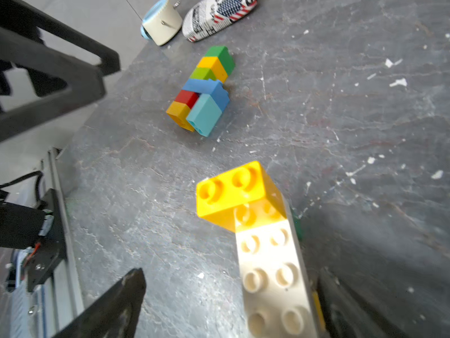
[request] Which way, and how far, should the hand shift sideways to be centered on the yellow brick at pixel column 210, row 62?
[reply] 3.4 centimeters to the left
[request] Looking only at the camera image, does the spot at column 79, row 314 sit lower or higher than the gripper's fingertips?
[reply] Lower
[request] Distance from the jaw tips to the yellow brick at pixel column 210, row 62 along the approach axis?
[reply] ~22.8 centimeters
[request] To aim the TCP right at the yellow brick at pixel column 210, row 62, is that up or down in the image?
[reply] Up
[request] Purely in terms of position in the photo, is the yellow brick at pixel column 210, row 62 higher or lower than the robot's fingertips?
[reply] Higher
